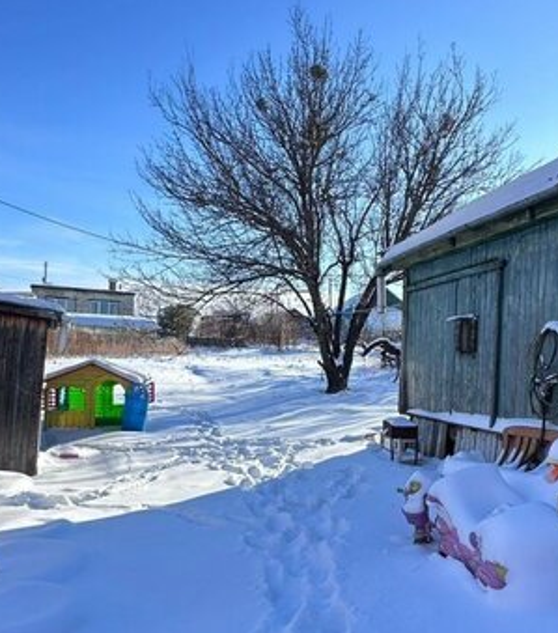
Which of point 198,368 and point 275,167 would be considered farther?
point 198,368

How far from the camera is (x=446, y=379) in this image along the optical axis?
7.80 m

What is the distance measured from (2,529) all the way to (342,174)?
13.8 m

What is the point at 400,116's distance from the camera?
17.2m

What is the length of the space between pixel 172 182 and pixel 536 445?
1388cm

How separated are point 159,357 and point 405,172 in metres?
15.7

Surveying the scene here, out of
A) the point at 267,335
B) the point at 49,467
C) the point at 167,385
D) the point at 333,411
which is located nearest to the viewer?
the point at 49,467

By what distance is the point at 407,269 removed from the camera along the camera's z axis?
931 centimetres

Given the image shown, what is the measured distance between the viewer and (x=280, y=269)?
1688cm

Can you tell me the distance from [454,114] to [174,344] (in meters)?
19.6

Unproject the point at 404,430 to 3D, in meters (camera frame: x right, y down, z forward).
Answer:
(1.71, 1.55, 7.81)

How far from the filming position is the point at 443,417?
25.3 ft

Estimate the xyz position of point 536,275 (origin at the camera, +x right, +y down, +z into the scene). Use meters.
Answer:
(2.66, -0.43, 5.86)

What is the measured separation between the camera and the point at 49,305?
28.6 feet

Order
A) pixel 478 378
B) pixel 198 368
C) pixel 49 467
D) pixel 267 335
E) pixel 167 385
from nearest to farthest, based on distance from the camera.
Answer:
pixel 478 378, pixel 49 467, pixel 167 385, pixel 198 368, pixel 267 335

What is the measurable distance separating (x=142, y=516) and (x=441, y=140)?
14576mm

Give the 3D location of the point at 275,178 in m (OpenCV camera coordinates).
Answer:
(0.01, -3.70, 16.75)

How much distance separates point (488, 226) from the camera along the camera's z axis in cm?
672

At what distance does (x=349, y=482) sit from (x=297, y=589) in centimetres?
298

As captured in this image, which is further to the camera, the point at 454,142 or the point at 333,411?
the point at 454,142

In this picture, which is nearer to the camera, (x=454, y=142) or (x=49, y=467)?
(x=49, y=467)

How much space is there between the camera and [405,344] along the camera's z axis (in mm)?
9317

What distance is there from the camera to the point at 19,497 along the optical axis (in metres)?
6.54
